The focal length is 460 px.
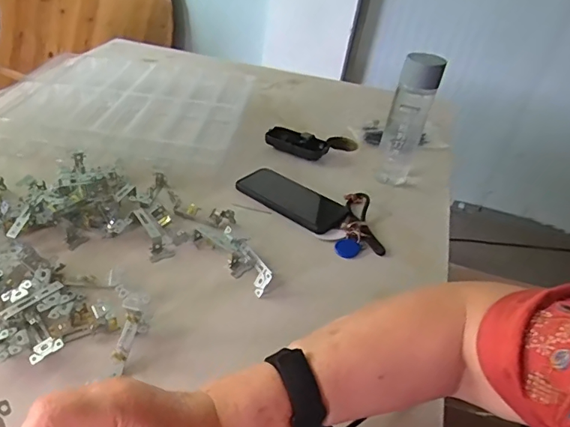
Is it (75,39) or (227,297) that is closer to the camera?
(227,297)

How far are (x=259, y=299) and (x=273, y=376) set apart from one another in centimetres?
21.0

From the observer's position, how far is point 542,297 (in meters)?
0.340

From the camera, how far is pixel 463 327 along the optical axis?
1.202ft

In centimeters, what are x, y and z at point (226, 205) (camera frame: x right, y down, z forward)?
(-9.3, -1.1, 70.7)

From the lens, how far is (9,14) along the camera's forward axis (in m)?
2.024

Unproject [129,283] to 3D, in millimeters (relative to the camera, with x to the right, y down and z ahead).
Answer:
(-182, 82, 514)

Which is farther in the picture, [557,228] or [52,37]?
[557,228]

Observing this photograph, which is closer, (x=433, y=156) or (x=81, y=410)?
(x=81, y=410)

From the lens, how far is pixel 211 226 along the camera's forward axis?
64.5 centimetres

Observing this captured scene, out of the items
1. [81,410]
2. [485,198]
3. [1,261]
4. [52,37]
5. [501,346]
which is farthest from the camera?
[485,198]

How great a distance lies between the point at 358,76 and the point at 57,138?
1532mm

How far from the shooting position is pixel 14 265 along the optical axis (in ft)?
1.661

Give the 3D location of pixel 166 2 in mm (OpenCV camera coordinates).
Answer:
(-510, -892, 1937)

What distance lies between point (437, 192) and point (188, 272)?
1.551ft

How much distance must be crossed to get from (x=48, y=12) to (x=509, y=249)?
235.8 cm

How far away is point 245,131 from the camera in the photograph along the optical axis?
83.3cm

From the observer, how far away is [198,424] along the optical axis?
0.306m

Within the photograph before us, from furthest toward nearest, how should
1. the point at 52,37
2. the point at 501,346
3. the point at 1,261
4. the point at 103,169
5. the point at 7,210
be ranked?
the point at 52,37 → the point at 103,169 → the point at 7,210 → the point at 1,261 → the point at 501,346

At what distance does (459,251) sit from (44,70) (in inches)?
73.74

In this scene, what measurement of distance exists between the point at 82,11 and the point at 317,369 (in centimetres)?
216.4

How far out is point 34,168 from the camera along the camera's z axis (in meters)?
0.714

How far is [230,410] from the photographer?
32.5cm
